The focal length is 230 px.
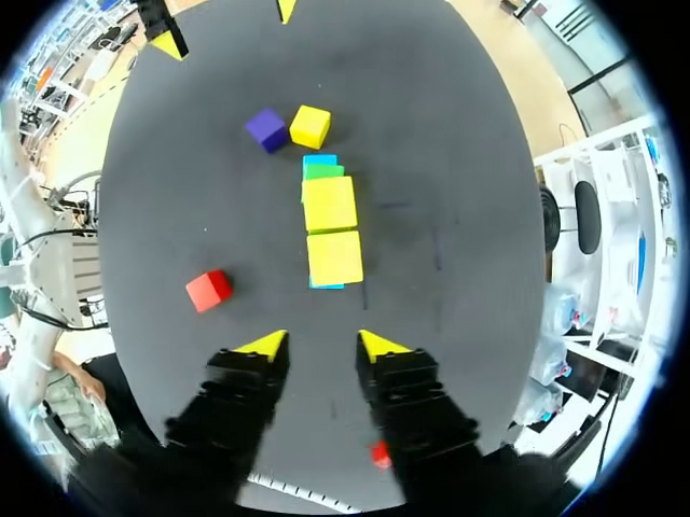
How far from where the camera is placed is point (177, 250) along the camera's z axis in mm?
214

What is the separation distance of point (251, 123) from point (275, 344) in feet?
0.648

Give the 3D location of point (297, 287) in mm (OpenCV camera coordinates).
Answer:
(-33, 35, 219)

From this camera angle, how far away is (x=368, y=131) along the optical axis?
0.714 feet

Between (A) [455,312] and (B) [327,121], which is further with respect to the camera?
(A) [455,312]

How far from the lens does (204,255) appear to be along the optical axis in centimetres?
21.5

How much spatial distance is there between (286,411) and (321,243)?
8.84 inches

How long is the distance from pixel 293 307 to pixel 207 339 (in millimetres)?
112

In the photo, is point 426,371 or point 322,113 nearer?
point 426,371

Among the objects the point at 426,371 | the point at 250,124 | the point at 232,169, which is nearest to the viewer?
the point at 426,371

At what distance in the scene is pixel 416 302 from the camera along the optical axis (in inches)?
8.78

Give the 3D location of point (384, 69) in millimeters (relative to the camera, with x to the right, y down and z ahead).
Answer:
(68, -231, 215)

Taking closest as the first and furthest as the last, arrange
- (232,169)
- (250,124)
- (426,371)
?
(426,371) → (250,124) → (232,169)

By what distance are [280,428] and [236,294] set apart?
0.186 meters

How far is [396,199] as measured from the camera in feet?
0.722

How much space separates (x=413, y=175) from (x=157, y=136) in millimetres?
325

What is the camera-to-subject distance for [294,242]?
21.8 centimetres

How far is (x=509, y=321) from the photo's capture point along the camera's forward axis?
0.228m

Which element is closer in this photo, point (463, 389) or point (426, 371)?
point (426, 371)

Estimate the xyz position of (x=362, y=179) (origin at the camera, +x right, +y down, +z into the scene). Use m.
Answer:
(0.032, -0.072, 0.219)

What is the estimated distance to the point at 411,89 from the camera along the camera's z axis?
21.7 centimetres

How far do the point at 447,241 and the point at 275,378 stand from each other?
21.6 centimetres

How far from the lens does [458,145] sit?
22.0 cm
